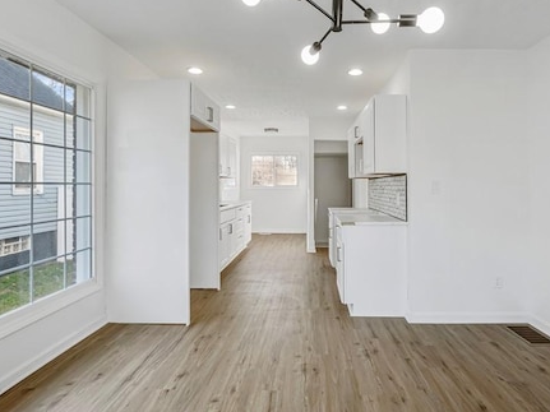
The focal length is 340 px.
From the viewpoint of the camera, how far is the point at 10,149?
243 cm

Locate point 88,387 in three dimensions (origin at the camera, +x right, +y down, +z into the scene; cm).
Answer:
(-118, 115, 239)

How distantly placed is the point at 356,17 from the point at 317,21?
308 millimetres

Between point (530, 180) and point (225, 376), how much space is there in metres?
3.17

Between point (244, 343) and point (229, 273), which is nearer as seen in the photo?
point (244, 343)

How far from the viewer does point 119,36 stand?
3139mm

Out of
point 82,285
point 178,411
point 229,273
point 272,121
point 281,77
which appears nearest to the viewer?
point 178,411

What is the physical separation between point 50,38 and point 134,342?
8.04 ft

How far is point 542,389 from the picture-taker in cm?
214

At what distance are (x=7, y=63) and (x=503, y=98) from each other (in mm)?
4023

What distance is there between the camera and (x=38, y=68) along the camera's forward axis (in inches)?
103

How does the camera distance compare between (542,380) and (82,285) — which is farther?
(82,285)

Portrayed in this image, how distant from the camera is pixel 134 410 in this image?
2.14m

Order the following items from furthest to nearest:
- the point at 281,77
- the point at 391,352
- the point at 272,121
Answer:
1. the point at 272,121
2. the point at 281,77
3. the point at 391,352

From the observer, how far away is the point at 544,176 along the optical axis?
290 centimetres

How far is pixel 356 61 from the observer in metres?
3.50

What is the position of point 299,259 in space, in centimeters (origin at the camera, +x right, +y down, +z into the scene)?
(45, 93, 609)

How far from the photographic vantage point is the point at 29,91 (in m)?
2.57

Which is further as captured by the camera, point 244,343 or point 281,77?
point 281,77

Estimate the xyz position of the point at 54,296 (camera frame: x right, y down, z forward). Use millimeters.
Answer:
(-1666, 679, 2825)

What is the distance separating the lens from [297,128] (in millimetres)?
7679

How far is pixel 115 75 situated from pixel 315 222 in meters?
5.24

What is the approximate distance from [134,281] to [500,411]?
302cm
